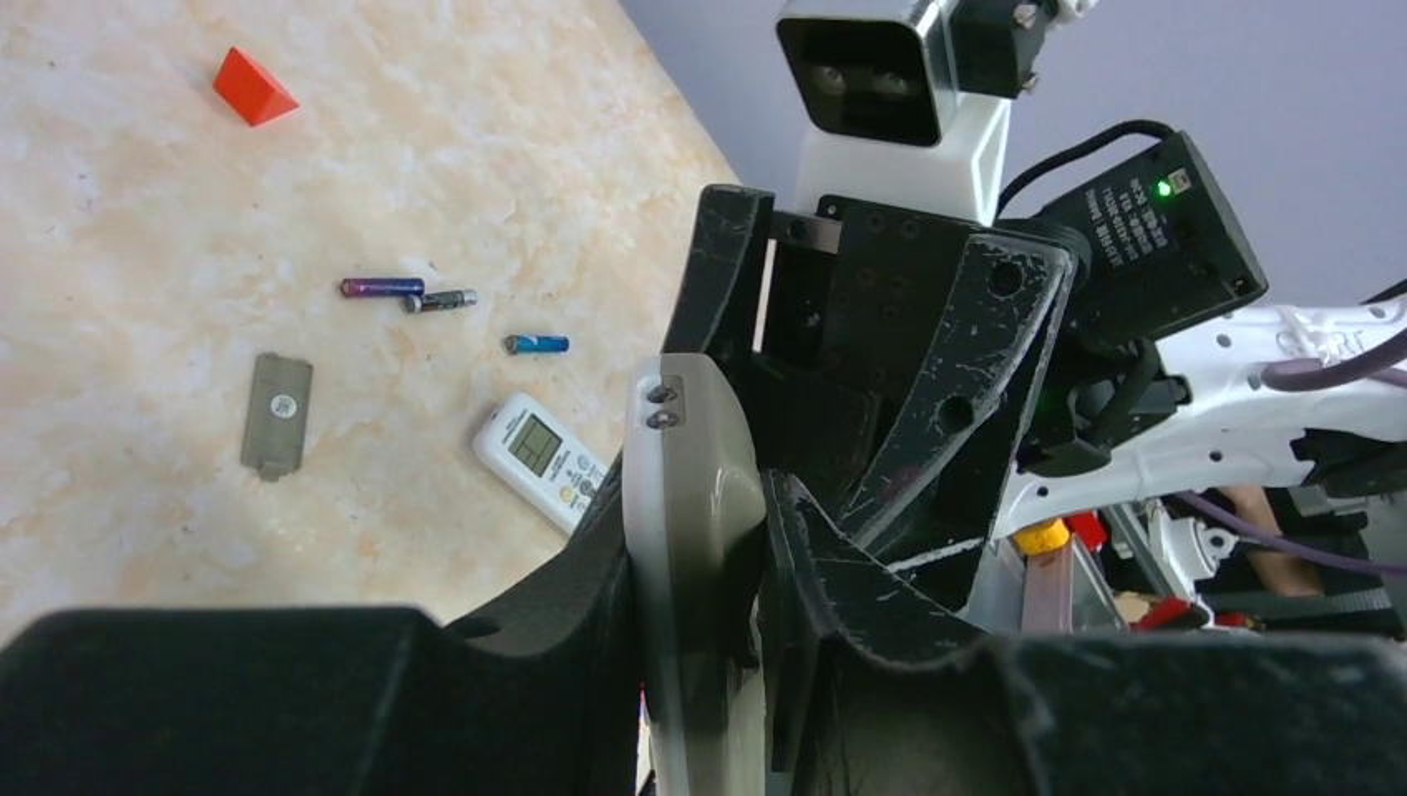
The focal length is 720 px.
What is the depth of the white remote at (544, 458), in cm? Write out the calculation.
Real size ~ 4.6 cm
Edges: (518, 490), (567, 432)
Apparent size = sqrt((567 - 518)**2 + (490 - 432)**2) = 76 px
Distance = focal length * real size / apparent size = 720 * 4.6 / 76 = 43.6 cm
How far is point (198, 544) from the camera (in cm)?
29.5
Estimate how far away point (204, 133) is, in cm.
35.2
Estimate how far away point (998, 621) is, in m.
0.809
